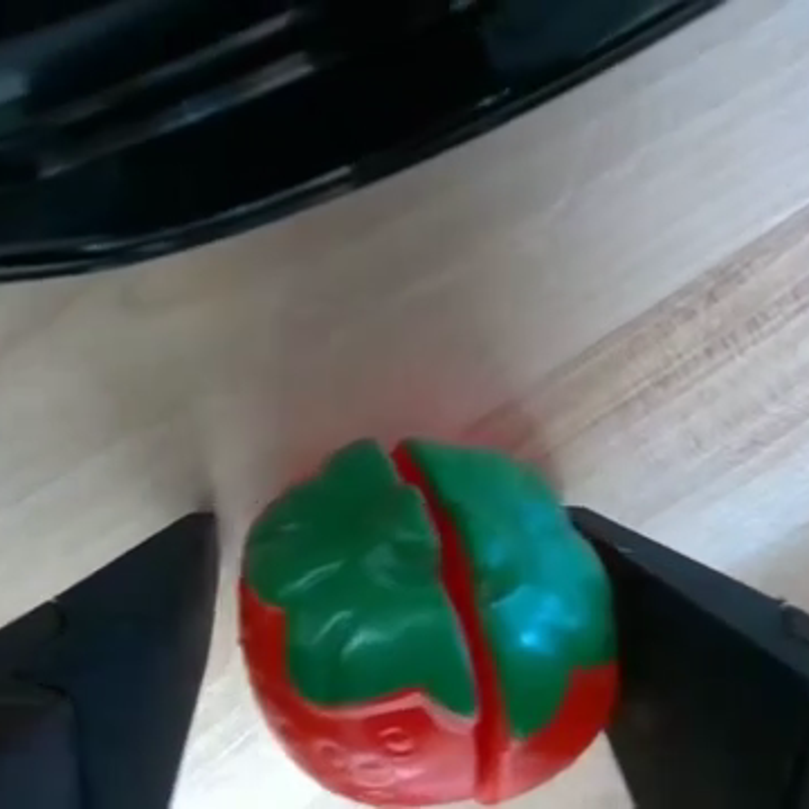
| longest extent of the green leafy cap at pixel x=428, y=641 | 0.044 m |
